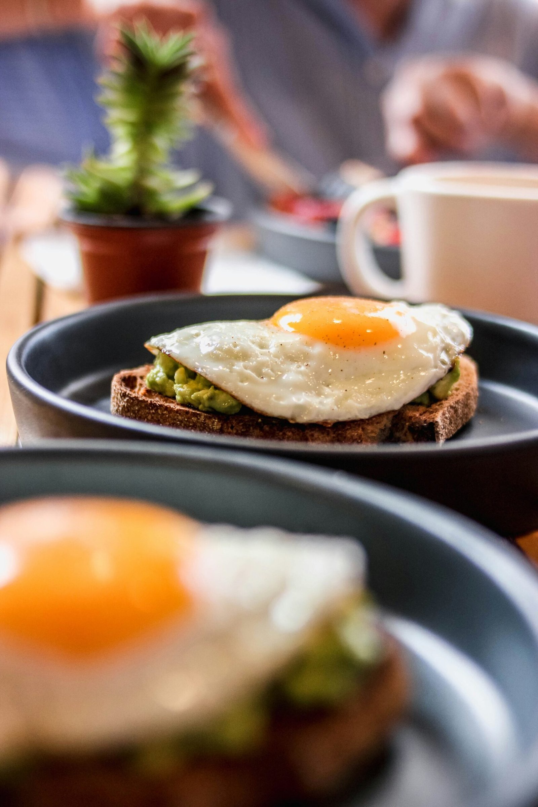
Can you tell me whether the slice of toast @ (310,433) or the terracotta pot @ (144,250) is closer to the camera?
The slice of toast is nearer the lens.
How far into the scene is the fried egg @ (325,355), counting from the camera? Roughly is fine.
About 37 centimeters.
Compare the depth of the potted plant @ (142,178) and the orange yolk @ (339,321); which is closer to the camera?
The orange yolk.
